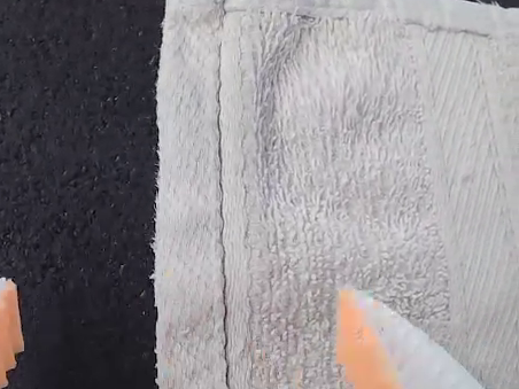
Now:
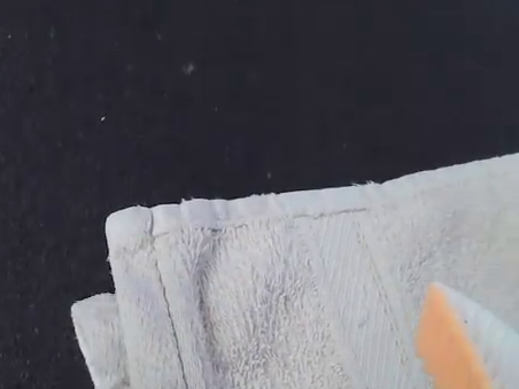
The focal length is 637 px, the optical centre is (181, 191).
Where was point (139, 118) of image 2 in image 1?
out of view
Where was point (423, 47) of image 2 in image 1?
out of view
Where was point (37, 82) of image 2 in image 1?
out of view
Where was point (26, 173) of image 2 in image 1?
out of view
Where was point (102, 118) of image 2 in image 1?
out of view
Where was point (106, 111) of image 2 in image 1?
out of view
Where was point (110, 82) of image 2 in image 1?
out of view
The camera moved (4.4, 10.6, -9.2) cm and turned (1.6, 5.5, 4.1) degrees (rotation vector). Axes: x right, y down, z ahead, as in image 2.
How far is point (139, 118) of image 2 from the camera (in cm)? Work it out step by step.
Same point in image 1: out of view, so can't triangulate
Depth by eye ≈ 21.0 cm
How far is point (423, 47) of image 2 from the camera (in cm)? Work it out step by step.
Same point in image 1: out of view, so can't triangulate
Depth by eye ≈ 24.1 cm
